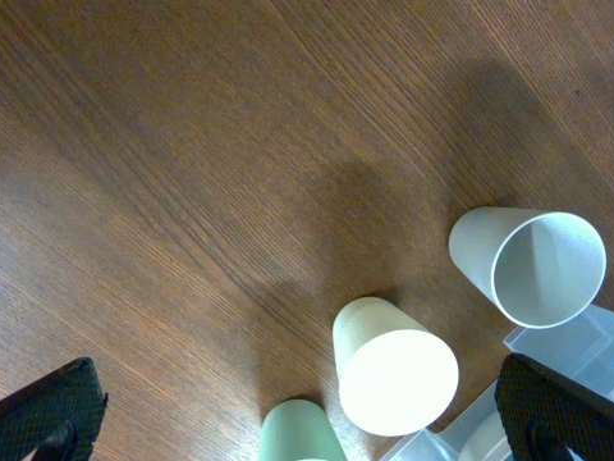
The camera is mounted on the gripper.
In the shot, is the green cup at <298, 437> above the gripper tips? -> No.
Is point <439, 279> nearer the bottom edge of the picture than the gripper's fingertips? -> No.
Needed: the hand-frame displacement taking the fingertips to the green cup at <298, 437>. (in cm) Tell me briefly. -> Go 0 centimeters to the left, 19 centimeters down and 13 centimeters forward.
